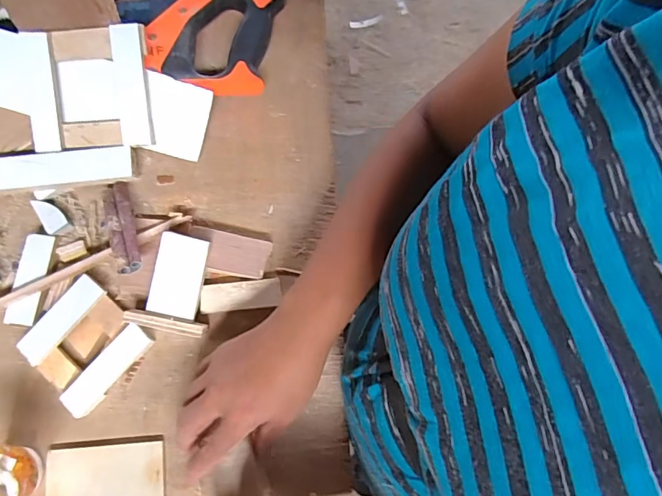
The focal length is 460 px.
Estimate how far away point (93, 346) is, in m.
0.42
